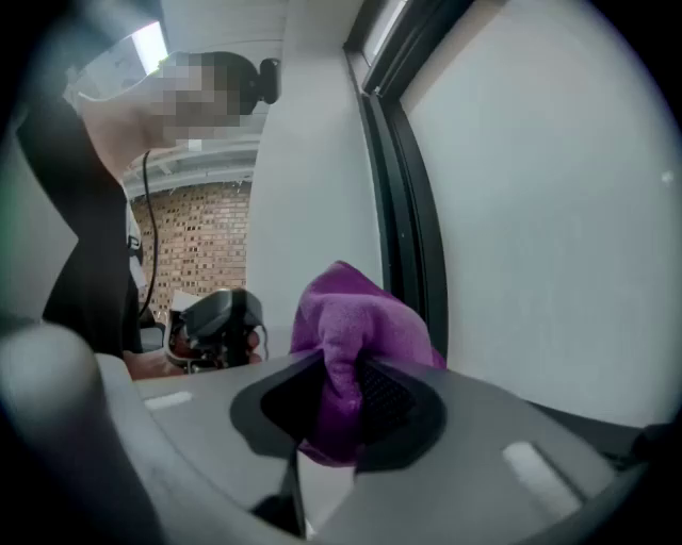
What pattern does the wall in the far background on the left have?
Tan and brown bricks
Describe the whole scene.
A gripper with dark, textured finger pads is holding a soft purple item in an indoor space. A person in a dark top stands on the left with a black device in hand. Behind them are white walls, a dark frame and an area of brickwork.
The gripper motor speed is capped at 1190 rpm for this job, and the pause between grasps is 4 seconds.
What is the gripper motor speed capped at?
The gripper motor speed is capped at 1190 rpm.
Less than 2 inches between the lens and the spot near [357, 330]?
nope
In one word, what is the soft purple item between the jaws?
Cloth
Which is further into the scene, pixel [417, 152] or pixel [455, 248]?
pixel [417, 152]
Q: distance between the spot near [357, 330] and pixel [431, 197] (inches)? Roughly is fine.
12 inches
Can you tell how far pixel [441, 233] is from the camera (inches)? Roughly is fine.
11 inches
